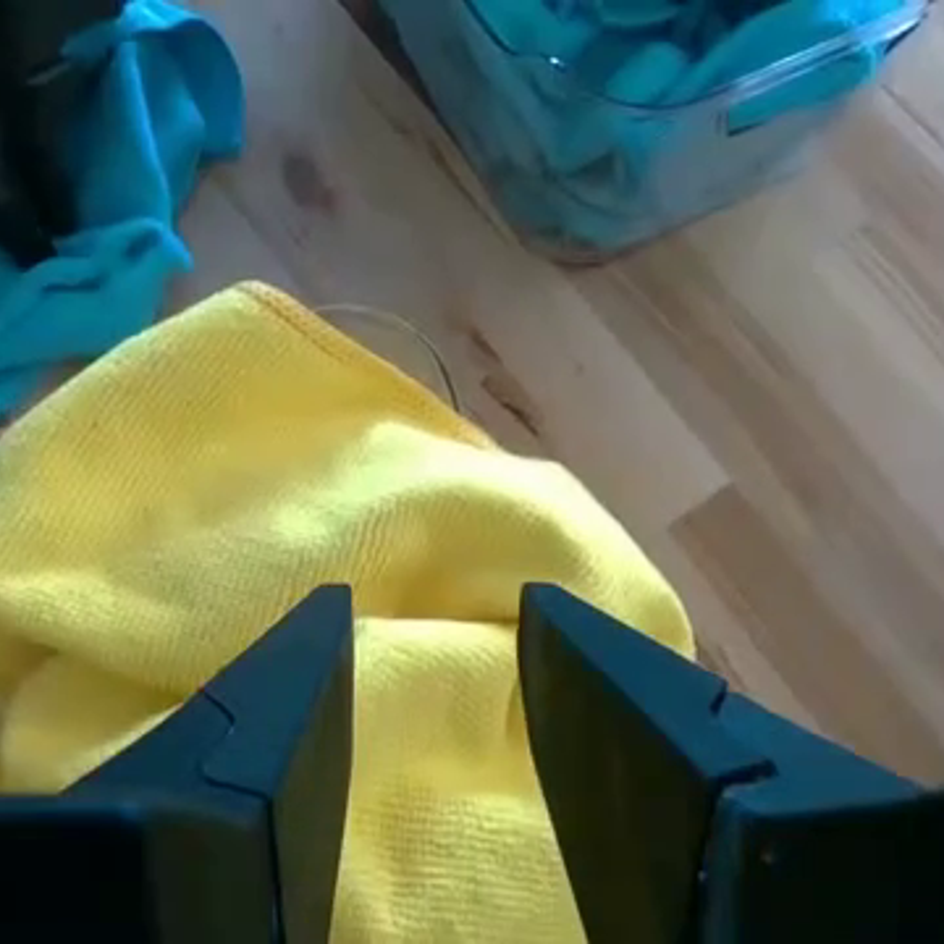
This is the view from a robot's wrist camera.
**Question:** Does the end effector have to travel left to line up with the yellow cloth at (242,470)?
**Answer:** yes

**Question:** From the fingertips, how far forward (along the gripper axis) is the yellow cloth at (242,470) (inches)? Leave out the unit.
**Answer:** 4

